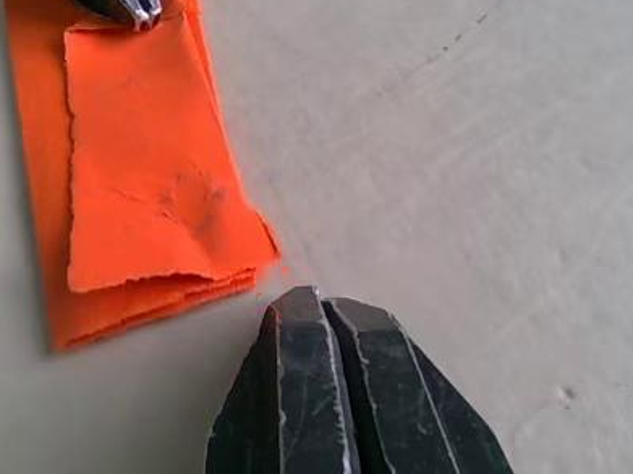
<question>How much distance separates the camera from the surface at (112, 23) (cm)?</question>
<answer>Seen from the camera, the surface at (112, 23) lies at a depth of 15.2 centimeters.</answer>
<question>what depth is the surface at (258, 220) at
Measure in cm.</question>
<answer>The surface at (258, 220) has a depth from the camera of 12.3 centimeters.</answer>
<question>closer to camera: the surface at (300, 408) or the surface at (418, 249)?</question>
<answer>Between the surface at (300, 408) and the surface at (418, 249), the lens is nearest to the surface at (300, 408).</answer>
